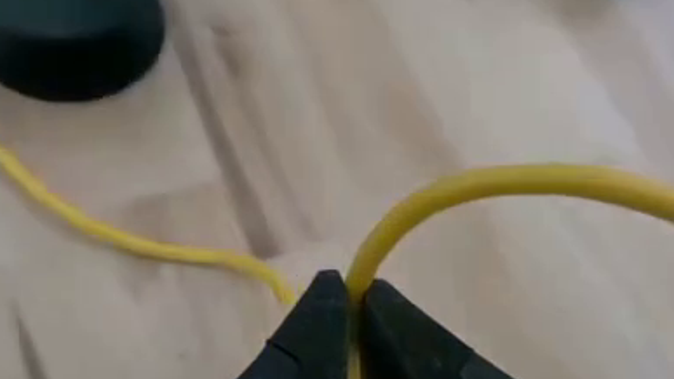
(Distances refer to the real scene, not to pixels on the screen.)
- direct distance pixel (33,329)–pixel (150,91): 9 centimetres
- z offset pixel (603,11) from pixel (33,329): 13 centimetres
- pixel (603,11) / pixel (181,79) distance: 21 centimetres
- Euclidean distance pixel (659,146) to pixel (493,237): 10 centimetres
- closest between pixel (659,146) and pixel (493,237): pixel (493,237)
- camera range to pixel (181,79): 20 centimetres
